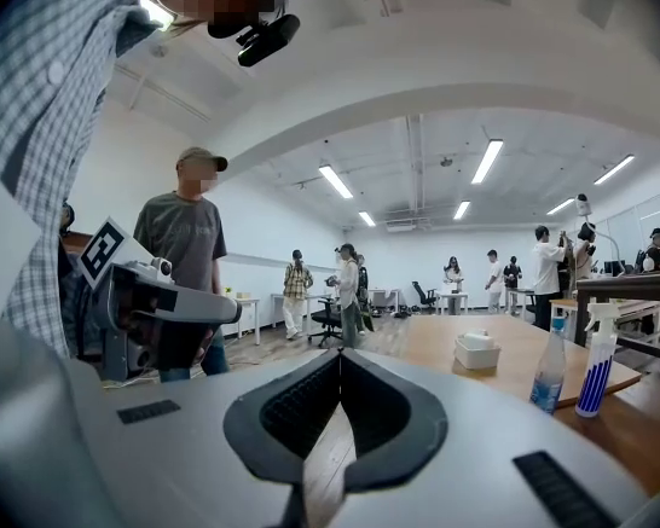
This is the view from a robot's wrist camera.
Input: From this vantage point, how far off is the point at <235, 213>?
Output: Close to 3.09 metres.
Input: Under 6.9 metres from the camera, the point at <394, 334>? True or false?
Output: true
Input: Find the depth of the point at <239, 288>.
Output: The point at <239, 288> sits about 3.24 metres away.
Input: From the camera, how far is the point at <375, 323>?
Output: I'd estimate 4.48 metres.
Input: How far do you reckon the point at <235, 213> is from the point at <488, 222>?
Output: About 7.01 metres.
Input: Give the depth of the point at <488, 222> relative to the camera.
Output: I'd estimate 4.65 metres.
